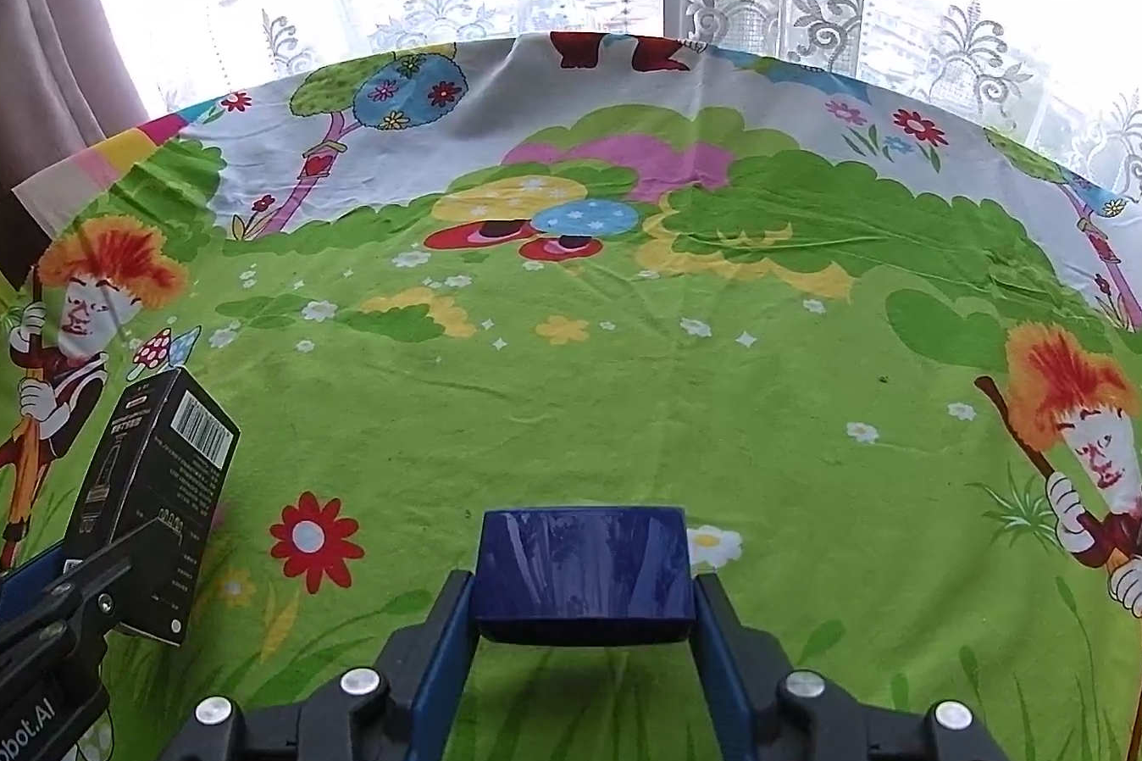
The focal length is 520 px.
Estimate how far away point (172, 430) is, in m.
0.126
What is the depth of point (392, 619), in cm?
14.0
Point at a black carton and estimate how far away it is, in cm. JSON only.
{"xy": [164, 452], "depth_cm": 12.2}
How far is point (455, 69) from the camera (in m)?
0.325
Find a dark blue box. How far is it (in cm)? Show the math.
Location: (560, 575)
Opposite edges: (476, 576), (690, 576)
Apparent span = 690 - 476 = 214 px
Physical span ~ 4.5 cm
Distance from the camera = focal length * physical span / apparent span = 520 * 4.5 / 214 = 10.9 cm
